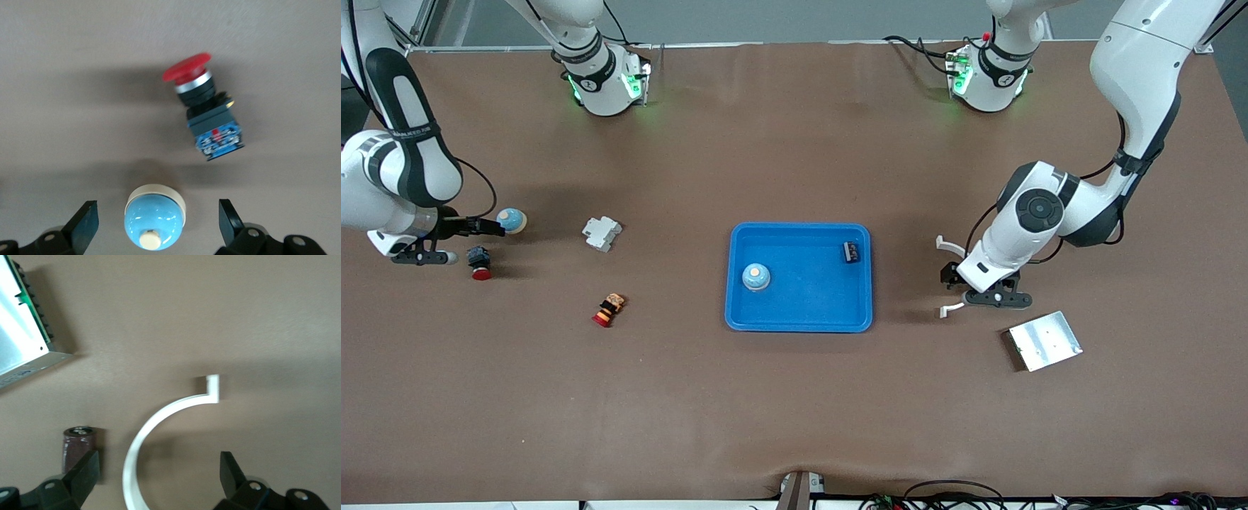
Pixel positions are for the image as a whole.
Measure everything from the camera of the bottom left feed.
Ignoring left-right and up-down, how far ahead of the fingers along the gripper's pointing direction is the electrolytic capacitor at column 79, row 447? 27 millimeters
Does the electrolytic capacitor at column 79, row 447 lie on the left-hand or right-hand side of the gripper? left
